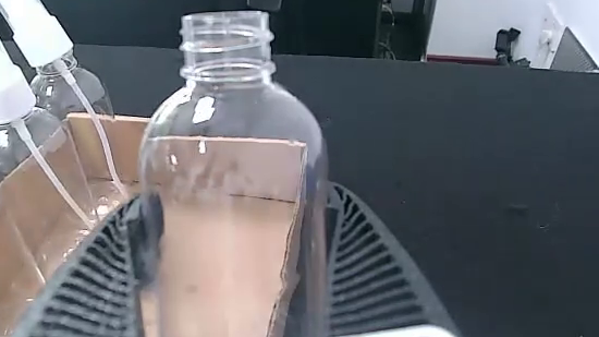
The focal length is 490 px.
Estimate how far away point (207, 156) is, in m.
0.108
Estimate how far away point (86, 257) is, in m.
0.102
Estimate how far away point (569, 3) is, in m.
1.102
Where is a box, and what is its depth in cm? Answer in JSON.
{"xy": [246, 229], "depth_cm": 11.0}
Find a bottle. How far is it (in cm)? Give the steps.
Position in the image: (230, 99)
Opposite edges: (143, 196), (325, 196)
Size in pixels = 325 - 143 = 182 px
Physical size: about 4.2 cm
Distance = focal length * physical size / size in pixels = 490 * 4.2 / 182 = 11.3 cm
